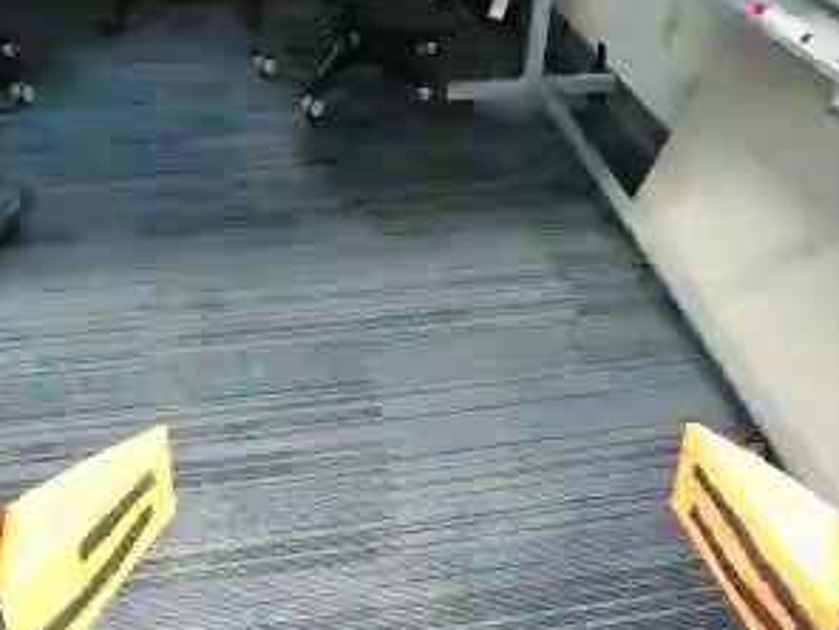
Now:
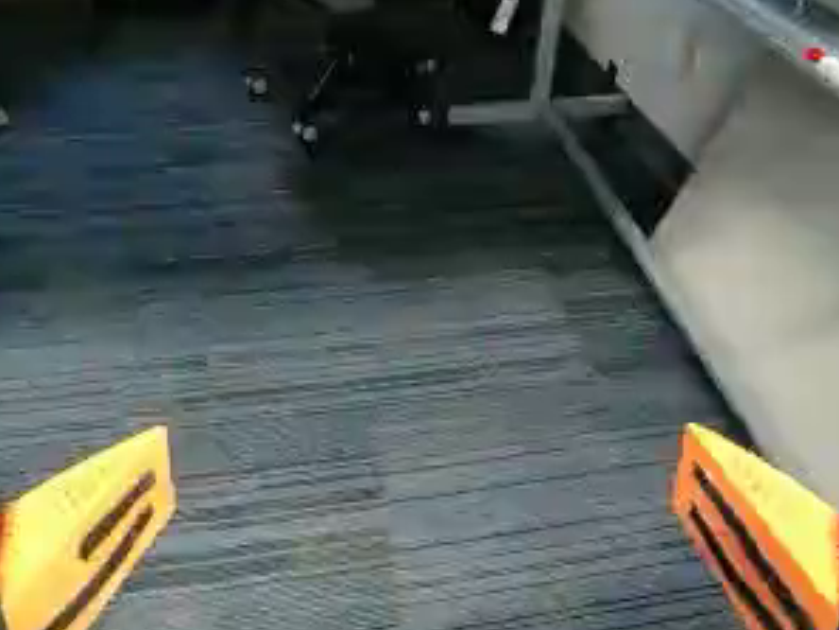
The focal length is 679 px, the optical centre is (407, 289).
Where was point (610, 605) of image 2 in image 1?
[584, 502]
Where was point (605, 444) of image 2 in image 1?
[586, 373]
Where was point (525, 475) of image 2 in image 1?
[513, 398]
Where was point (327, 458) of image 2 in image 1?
[335, 384]
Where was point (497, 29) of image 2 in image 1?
[494, 15]
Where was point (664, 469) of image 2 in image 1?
[639, 395]
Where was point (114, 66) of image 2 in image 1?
[133, 48]
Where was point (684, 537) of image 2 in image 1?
[655, 450]
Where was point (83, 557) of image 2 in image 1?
on the gripper
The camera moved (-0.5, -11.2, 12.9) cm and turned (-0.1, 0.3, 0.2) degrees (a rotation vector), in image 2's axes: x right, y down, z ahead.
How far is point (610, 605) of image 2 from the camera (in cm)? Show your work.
Same point in image 1: (584, 502)
Lens distortion: small
Corrected for the turn = (584, 502) rotated by (0.1, -0.3, -0.2) degrees = (581, 500)
Disparity in y = 500 − 605 = -105 px
Pixels from centre = 500 − 289 = 211 px
Depth = (focal length × move down − pixels from centre × move ahead) ÷ disparity = (679 × (-11.2) − 211 × 12.9) ÷ (-105) = (-7604.8 − 2721.9) ÷ (-105) = -10326.7 ÷ (-105) = 98.3 cm
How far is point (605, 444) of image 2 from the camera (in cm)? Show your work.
Same point in image 1: (586, 373)
Lens distortion: small
Corrected for the turn = (586, 373) rotated by (0.1, -0.3, -0.2) degrees = (582, 371)
Disparity in y = 371 − 444 = -73 px
Pixels from centre = 371 − 289 = 82 px
Depth = (focal length × move down − pixels from centre × move ahead) ÷ disparity = (679 × (-11.2) − 82 × 12.9) ÷ (-73) = (-7604.8 − 1057.8) ÷ (-73) = -8662.6 ÷ (-73) = 118.7 cm
